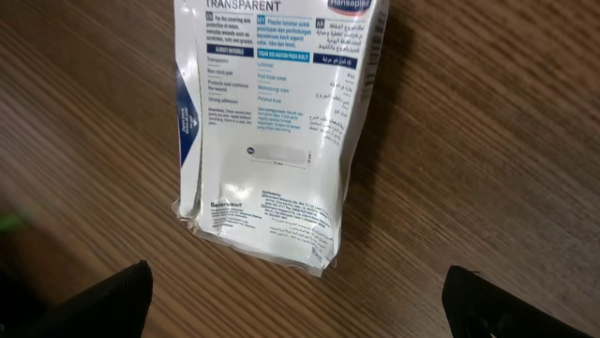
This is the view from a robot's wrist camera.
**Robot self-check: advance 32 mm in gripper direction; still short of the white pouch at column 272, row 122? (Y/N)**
Y

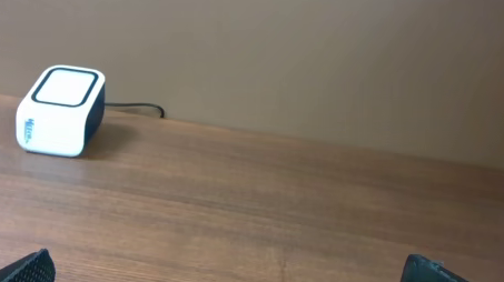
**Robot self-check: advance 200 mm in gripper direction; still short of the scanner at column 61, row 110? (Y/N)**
Y

